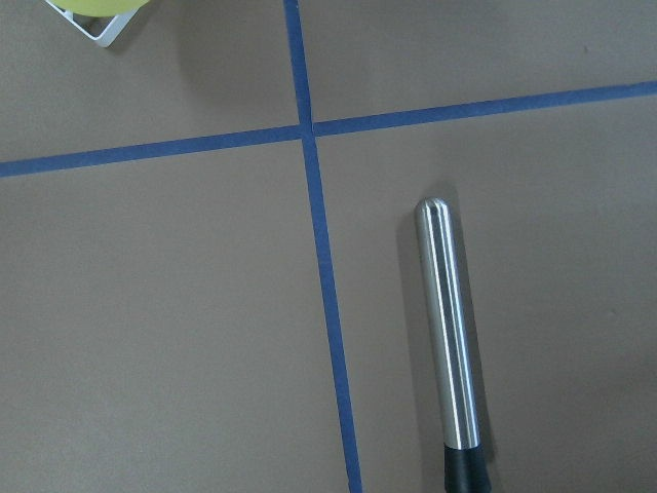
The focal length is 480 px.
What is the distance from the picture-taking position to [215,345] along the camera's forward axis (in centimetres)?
33.9

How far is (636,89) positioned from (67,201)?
412 millimetres

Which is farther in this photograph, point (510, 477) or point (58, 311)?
point (510, 477)

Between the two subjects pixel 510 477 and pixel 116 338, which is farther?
pixel 510 477

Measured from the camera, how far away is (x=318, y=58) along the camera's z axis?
332 mm

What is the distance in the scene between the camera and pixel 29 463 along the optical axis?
1.105 feet

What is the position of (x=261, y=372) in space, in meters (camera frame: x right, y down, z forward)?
(-0.048, 0.088, 0.342)

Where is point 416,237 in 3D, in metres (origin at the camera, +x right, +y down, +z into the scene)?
(0.062, -0.008, 0.342)

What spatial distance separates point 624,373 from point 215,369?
30.3 centimetres

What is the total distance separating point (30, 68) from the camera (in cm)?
32.2

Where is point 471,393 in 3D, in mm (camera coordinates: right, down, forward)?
(100, 101, 334)

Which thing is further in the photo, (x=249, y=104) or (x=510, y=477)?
(x=510, y=477)

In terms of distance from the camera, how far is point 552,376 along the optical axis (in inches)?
13.93

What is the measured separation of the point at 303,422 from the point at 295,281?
0.102 metres

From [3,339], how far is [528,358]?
375 mm

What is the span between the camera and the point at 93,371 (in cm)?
33.6

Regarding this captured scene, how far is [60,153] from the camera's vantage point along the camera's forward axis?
0.327 metres

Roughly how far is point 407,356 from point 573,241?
0.485 ft

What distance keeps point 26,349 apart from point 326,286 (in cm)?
21.5

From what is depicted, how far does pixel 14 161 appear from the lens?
1.067 feet

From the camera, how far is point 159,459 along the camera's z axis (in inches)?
13.44
